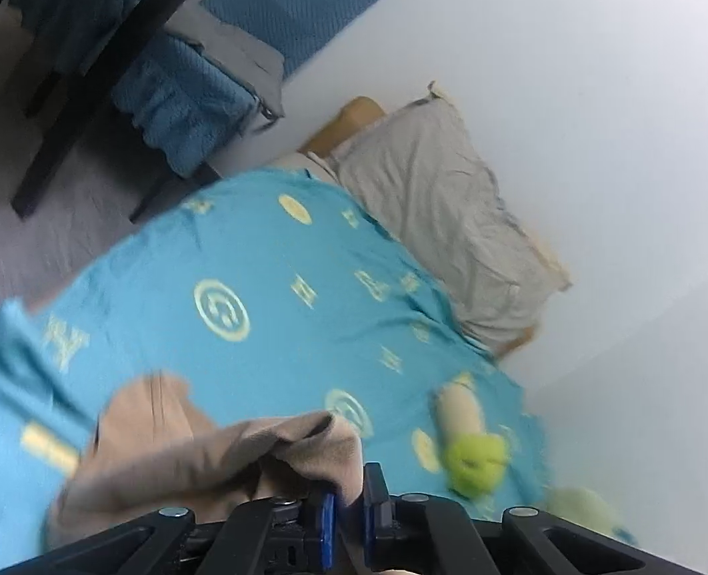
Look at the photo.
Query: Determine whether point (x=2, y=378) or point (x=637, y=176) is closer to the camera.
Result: Point (x=2, y=378).
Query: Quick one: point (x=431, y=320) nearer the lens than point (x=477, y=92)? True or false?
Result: True.
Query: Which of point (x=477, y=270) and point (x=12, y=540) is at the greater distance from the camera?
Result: Point (x=477, y=270).
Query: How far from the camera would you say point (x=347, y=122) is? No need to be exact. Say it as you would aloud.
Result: One hundred twenty-four centimetres.
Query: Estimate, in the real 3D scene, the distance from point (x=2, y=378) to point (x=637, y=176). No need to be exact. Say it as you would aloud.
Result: One hundred fifty-three centimetres.
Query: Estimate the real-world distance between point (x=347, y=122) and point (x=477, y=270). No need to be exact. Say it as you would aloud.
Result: Fifty centimetres.
